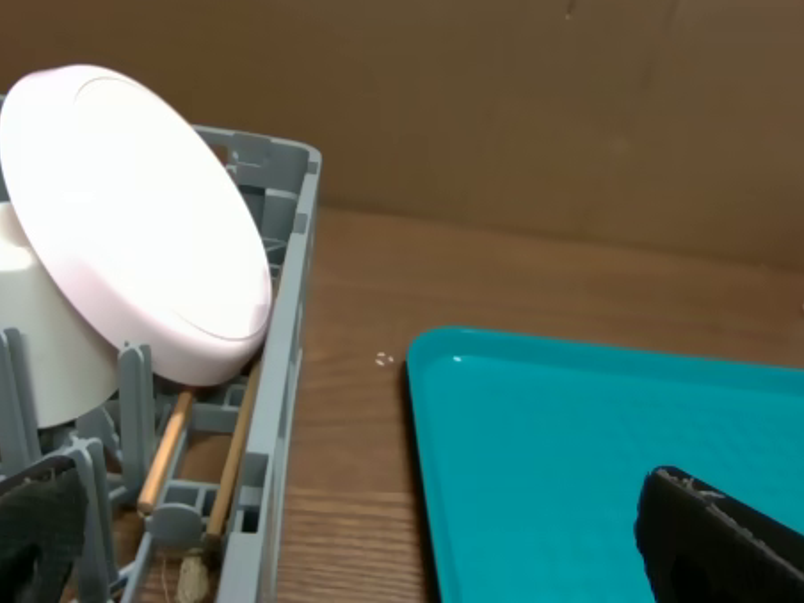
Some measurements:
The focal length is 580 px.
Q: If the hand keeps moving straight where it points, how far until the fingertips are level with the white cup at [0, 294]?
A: around 12.8 cm
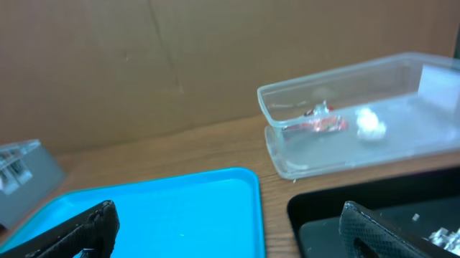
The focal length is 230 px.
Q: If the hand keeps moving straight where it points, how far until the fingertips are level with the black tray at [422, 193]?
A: around 14.8 cm
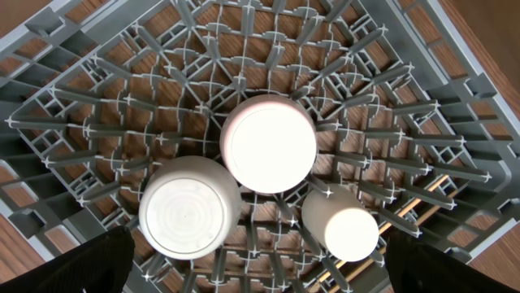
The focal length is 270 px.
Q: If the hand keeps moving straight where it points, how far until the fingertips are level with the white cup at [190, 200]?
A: around 15.4 cm
